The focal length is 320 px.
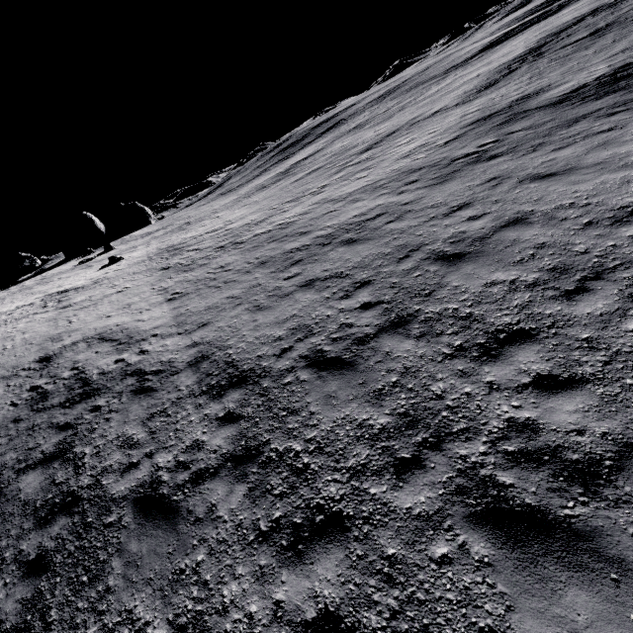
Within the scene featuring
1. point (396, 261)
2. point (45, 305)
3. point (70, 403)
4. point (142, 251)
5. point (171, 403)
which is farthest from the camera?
point (142, 251)

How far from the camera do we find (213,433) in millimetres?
6652

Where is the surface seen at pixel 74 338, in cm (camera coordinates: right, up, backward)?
(-1101, -101, -1441)

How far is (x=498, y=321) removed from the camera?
5.66 m

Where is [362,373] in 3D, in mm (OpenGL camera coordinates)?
(896, -1108, -6164)

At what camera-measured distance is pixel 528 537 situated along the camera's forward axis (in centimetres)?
332

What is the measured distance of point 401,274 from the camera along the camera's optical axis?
824 centimetres

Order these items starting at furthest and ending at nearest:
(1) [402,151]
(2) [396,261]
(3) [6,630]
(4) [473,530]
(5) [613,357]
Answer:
(1) [402,151] > (2) [396,261] > (3) [6,630] > (5) [613,357] > (4) [473,530]

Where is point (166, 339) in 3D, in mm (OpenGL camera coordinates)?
(-5326, -826, -11250)

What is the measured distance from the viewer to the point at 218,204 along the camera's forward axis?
5272cm

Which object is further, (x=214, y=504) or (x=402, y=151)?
(x=402, y=151)

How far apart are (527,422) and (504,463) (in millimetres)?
657

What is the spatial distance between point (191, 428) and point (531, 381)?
657 centimetres

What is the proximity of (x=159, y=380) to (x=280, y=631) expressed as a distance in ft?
23.5

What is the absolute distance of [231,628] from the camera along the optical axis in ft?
12.7

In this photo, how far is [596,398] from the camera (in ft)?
13.2

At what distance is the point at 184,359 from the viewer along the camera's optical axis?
966 cm

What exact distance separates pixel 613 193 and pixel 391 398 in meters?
6.85

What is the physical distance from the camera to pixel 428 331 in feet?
20.5

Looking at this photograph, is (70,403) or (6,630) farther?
(70,403)

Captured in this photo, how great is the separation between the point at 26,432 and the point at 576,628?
12934 mm

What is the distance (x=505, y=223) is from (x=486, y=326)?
378 centimetres

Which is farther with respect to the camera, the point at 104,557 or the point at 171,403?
the point at 171,403
